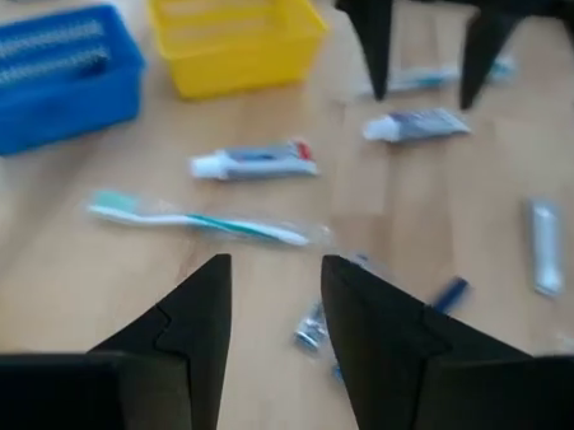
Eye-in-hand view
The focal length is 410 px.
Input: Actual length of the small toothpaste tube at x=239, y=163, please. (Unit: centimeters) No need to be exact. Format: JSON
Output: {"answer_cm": 10}
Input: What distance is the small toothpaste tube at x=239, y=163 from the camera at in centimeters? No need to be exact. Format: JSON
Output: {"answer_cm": 32}
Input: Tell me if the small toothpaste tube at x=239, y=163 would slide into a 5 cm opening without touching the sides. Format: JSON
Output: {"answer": true}
